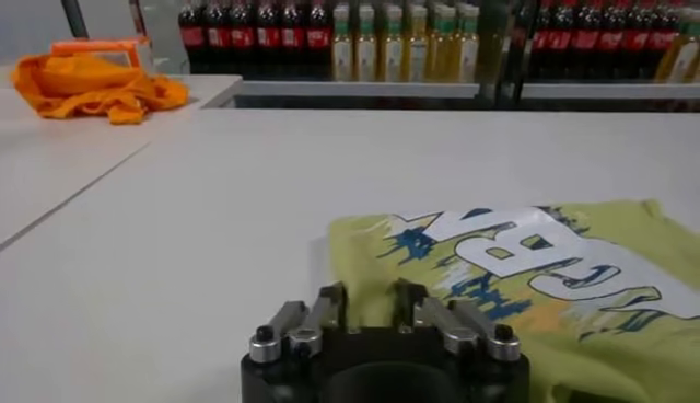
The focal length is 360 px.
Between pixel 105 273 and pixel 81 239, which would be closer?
pixel 105 273

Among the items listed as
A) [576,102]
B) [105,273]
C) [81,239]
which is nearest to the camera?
[105,273]

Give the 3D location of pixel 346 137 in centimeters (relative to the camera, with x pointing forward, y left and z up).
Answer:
(48.2, 0.5, 9.3)

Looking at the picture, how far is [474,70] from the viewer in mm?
1040

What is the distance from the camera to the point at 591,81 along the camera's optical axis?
105.2 cm

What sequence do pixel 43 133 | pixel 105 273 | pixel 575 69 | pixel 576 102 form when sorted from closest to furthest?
pixel 105 273 < pixel 43 133 < pixel 575 69 < pixel 576 102

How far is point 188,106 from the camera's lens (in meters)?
0.605

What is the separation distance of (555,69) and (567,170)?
0.822 m

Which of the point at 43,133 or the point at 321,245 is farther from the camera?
the point at 43,133

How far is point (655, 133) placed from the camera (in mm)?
507

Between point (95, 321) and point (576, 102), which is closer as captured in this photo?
point (95, 321)

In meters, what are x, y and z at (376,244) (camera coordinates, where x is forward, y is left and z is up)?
(0.257, -0.019, -0.027)

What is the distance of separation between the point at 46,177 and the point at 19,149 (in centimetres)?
12.2

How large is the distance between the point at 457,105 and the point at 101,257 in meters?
1.138

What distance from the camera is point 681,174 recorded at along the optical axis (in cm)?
39.5

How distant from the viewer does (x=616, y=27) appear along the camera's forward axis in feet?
3.255

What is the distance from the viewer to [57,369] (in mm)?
183

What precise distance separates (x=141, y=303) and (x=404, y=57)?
0.987 metres

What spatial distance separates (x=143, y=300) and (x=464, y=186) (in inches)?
11.65

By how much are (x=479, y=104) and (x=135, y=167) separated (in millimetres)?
946

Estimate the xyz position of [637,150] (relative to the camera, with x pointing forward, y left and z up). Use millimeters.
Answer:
(454, -365, 72)

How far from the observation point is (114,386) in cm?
17.5

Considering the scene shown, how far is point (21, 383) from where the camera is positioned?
0.580 feet
